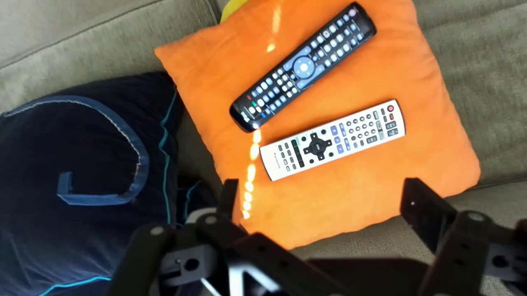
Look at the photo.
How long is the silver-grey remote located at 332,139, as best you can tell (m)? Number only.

0.194

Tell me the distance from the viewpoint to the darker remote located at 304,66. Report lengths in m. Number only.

0.378

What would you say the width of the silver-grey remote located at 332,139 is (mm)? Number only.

50

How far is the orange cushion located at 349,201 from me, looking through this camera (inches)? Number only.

16.8

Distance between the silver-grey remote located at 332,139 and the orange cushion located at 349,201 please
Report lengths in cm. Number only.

9.6

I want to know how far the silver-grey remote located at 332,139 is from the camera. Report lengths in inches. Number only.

15.8

